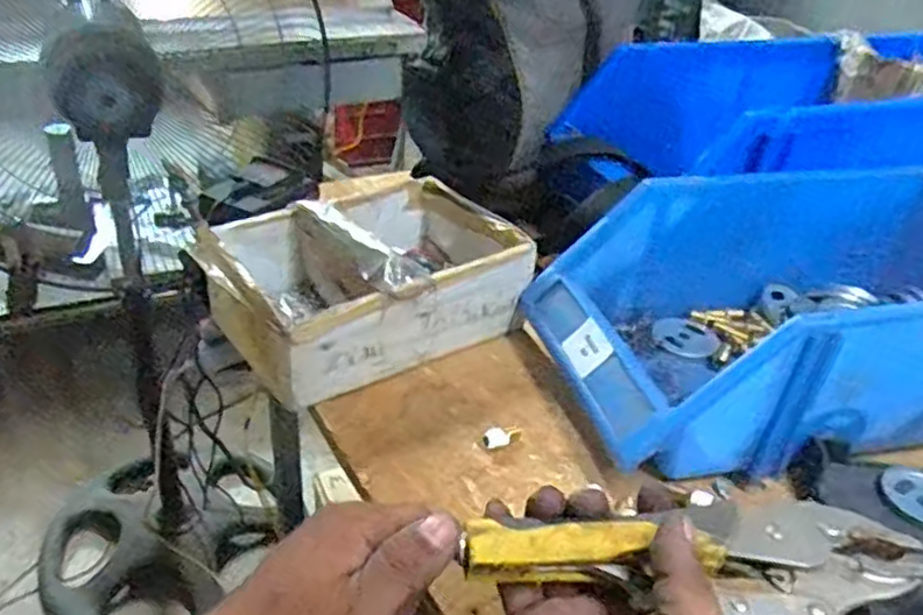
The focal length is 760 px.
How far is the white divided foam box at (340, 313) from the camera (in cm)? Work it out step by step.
Opposite edges: (226, 337), (523, 232)
Actual size ≈ 24.8 cm
Apparent size = √((523 - 226)² + (337 - 232)²) = 315 px
Distance = focal length · actual size / apparent size = 760 · 24.8 / 315 = 59.8 cm
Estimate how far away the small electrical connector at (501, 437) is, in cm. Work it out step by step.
Opposite edges: (481, 441), (520, 433)
Actual size ≈ 2.7 cm
Apparent size = √((520 - 481)² + (441 - 433)²) = 40 px
Distance = focal length · actual size / apparent size = 760 · 2.7 / 40 = 51.3 cm
